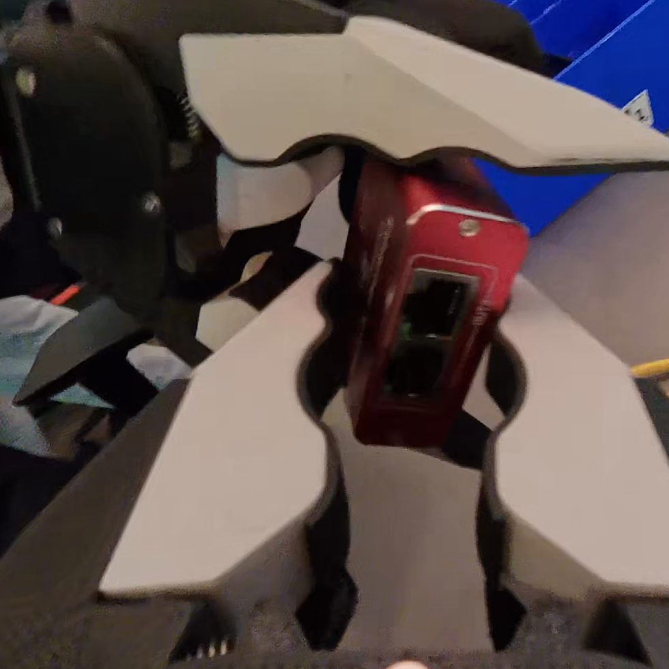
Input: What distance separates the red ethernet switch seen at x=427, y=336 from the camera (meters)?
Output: Maybe 0.11 meters.
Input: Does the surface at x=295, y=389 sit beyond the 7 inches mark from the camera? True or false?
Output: false
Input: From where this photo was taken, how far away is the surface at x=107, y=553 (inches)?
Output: Around 3 inches.
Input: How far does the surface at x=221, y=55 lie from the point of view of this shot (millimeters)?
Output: Around 118 millimeters.
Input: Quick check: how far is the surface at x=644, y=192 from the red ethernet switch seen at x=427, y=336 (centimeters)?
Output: They're about 33 centimeters apart.
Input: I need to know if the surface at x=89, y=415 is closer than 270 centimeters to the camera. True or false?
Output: true
